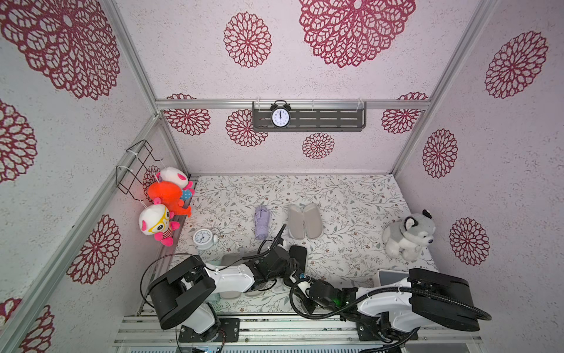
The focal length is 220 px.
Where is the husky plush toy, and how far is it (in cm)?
(404, 239), 85.8 cm
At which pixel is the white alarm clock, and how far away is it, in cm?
(203, 238), 94.6 cm
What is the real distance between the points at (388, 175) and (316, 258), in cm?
67.9
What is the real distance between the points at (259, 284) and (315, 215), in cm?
48.8
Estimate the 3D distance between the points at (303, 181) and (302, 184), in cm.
2.3
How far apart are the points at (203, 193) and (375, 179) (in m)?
0.949
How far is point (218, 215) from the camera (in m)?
1.068
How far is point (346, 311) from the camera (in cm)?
61.9
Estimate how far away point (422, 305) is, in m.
0.439
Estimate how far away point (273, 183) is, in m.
1.201
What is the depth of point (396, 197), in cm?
114.2
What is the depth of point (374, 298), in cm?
55.5
